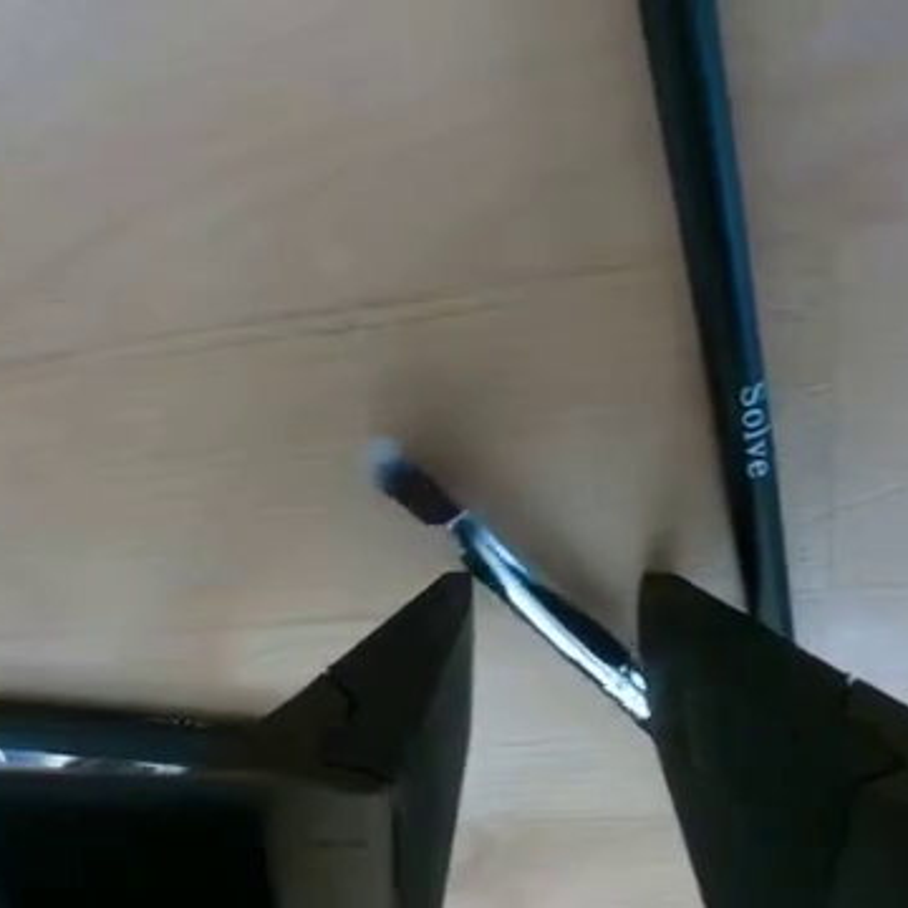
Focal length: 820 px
quick one: does the silver ferrule near (488,561) move right or left to get to the longer black brush near (725,303)?
1) left
2) right

2

Picture-wise, does getting the longer black brush near (725,303) to the silver ferrule near (488,561) require moving it down or up?
1) down
2) up

1

